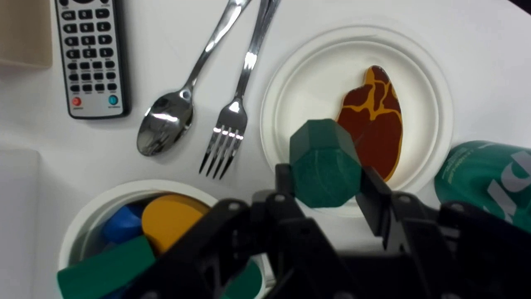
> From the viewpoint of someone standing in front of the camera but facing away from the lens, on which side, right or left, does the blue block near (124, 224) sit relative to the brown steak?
Left.
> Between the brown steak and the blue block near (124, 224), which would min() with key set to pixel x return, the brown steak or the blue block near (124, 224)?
The blue block.
